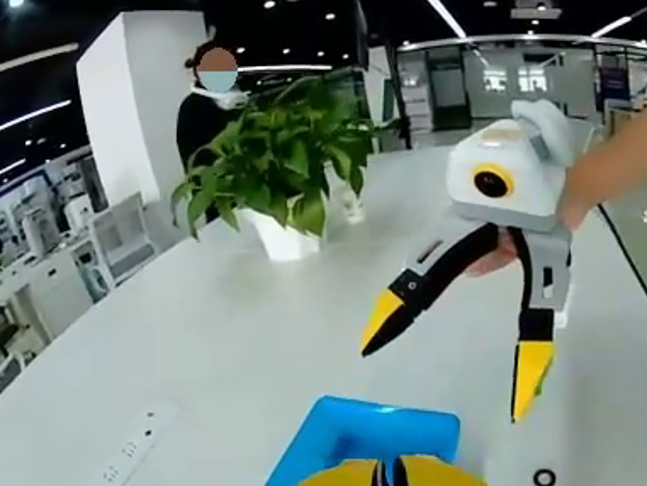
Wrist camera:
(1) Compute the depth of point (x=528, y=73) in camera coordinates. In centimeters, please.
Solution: I'd estimate 471.3 cm.
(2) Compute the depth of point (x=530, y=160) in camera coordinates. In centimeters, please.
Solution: I'd estimate 18.4 cm.
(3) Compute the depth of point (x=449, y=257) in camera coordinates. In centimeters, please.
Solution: I'd estimate 25.2 cm.
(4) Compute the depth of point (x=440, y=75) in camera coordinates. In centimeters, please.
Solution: I'd estimate 535.2 cm.
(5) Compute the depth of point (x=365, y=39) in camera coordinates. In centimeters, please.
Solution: I'd estimate 166.1 cm.
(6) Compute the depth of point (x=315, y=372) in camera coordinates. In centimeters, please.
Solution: I'd estimate 39.5 cm.
